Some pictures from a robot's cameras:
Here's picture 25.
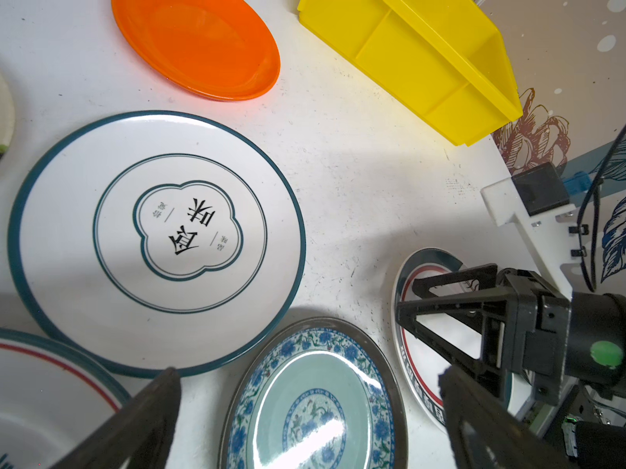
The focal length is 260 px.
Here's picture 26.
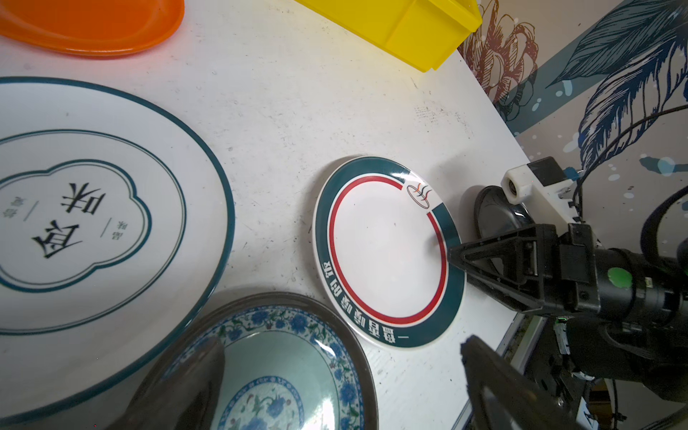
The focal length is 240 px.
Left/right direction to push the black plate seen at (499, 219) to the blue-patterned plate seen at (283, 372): left.
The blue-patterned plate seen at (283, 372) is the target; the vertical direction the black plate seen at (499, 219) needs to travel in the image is down.
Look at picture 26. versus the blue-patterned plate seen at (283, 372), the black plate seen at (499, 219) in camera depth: farther
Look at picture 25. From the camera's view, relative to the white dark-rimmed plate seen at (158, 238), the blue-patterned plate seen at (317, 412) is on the right.
